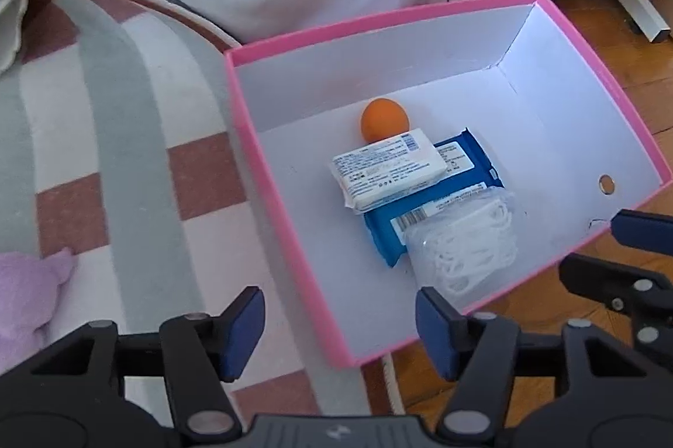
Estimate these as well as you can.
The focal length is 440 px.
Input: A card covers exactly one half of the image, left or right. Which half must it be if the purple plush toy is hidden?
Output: left
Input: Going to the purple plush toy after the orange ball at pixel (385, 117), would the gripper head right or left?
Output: left
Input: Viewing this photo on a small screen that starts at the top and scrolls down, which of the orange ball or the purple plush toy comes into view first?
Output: the orange ball
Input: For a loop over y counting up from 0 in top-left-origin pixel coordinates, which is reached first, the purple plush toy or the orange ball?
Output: the orange ball
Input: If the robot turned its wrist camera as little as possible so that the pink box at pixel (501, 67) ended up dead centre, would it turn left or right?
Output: right
